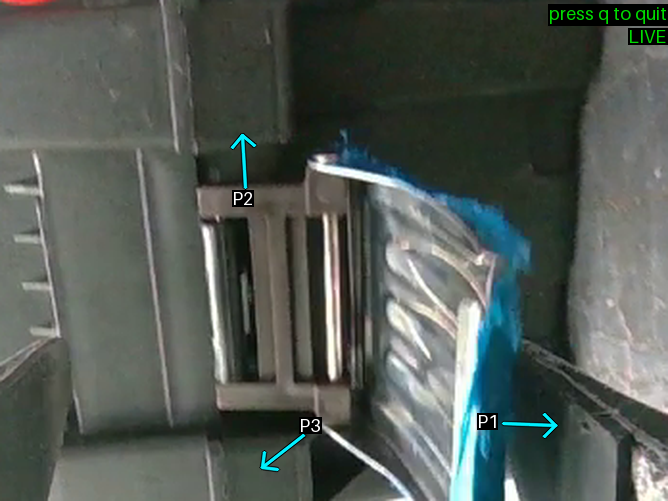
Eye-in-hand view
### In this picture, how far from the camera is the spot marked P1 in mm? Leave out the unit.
120

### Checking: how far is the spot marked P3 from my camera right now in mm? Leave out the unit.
211

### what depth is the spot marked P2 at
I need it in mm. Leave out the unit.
180

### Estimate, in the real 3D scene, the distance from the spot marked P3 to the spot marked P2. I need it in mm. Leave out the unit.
94

